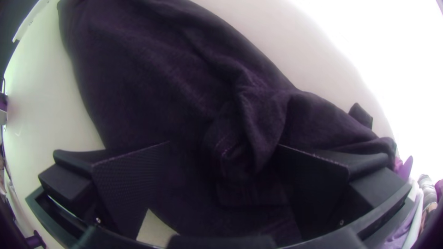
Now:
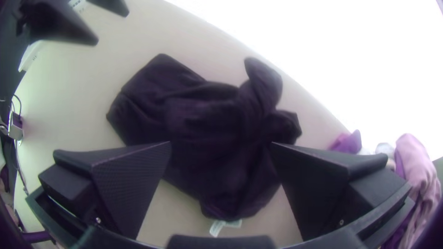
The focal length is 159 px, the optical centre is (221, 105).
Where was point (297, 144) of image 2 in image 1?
hidden
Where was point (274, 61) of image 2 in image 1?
[349, 50]
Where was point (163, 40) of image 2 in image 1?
out of view
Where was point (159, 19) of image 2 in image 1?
out of view
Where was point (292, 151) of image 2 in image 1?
on the gripper
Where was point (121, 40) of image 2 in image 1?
out of view
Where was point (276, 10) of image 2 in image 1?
out of view
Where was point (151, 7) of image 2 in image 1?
out of view
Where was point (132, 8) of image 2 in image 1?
out of view
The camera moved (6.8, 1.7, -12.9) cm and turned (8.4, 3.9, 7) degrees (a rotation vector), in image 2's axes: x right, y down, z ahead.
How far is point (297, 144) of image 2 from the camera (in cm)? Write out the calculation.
Match in image 1: hidden, so can't triangulate
Depth by eye ≈ 27.4 cm
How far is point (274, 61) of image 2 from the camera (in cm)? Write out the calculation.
Match in image 1: (349, 50)
Lens distortion: too large to triangulate
Depth by eye ≈ 34.6 cm
